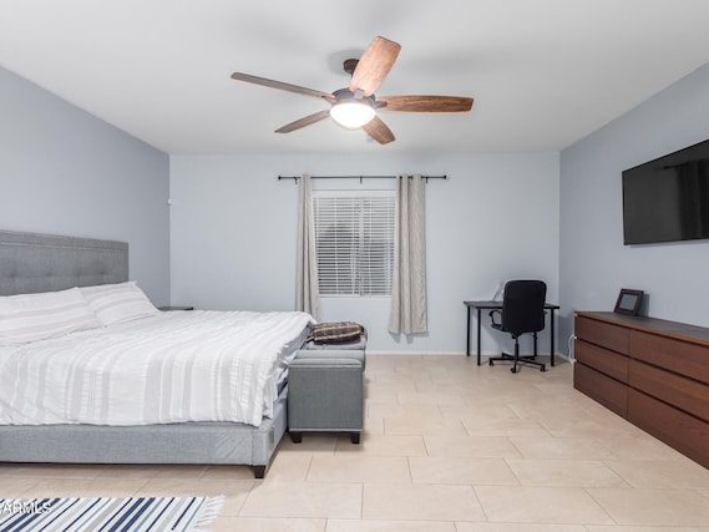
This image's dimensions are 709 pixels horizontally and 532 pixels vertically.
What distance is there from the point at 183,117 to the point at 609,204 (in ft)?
13.9

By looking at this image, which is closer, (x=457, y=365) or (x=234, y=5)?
(x=234, y=5)

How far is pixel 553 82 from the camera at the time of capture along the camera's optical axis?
2.96 m

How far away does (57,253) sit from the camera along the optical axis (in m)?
3.16

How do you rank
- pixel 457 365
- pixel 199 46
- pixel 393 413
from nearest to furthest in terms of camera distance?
pixel 199 46, pixel 393 413, pixel 457 365

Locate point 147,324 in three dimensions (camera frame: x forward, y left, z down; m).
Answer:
(3.19, 1.67, 0.47)

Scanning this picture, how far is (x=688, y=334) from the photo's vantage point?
2376mm

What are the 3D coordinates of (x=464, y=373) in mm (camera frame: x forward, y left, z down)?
(4163, -1184, 1154)

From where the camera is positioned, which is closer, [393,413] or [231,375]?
[231,375]

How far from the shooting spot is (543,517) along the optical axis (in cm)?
178

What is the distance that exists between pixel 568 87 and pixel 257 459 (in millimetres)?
3431

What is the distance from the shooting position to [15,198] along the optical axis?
2886mm

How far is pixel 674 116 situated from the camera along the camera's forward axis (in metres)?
2.96

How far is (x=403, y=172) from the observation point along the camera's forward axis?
493cm

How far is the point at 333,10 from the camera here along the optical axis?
6.95ft

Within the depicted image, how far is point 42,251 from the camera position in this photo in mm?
3025

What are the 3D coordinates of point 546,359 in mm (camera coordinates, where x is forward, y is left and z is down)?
(4701, -2348, 1141)

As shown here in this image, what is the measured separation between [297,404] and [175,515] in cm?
83

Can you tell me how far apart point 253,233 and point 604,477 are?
4.27 meters

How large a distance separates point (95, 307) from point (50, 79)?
1746 millimetres

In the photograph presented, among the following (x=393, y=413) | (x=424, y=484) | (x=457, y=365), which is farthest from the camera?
(x=457, y=365)

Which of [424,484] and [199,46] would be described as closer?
[424,484]

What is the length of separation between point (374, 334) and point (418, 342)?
57cm
